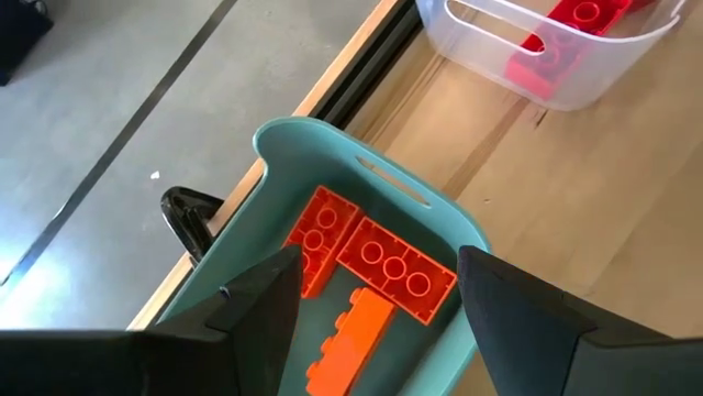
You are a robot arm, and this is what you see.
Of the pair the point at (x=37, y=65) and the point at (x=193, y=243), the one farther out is the point at (x=37, y=65).
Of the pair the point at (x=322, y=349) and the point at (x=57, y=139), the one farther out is the point at (x=57, y=139).
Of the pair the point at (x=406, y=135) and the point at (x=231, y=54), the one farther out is the point at (x=231, y=54).
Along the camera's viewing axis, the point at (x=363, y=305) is 19.8 cm out.
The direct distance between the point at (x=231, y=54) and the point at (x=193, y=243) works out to 142.4 cm.
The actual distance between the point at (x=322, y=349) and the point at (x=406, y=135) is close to 15.0 cm.
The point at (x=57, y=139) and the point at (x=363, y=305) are 204.4 cm apart.
